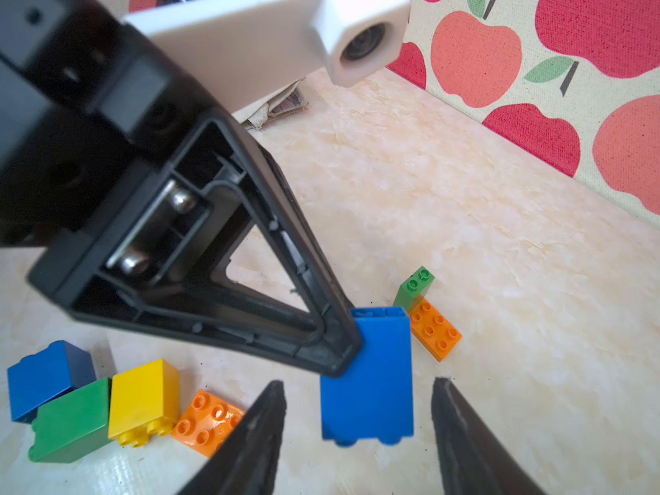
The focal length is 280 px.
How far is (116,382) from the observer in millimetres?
215

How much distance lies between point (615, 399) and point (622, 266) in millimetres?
178

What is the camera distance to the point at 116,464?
21.5cm

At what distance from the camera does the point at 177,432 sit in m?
0.213

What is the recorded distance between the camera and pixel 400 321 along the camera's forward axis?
3.49 inches

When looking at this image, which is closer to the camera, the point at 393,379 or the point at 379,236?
the point at 393,379

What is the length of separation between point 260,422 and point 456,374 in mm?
226

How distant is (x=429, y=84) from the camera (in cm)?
58.3

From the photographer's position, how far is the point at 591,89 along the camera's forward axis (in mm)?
381

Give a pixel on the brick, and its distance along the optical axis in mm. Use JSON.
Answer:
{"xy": [367, 377], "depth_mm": 89}

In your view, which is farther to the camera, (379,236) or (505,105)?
(505,105)

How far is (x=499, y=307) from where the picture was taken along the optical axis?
287mm

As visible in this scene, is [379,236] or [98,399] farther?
[379,236]

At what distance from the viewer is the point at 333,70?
10.3 centimetres

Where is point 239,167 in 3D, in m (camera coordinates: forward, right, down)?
(0.080, -0.025, -0.021)

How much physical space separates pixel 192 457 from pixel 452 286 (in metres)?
0.271

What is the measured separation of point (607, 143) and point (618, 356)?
324 millimetres

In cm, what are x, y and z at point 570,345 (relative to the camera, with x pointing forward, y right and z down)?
(26.5, 24.7, 9.4)
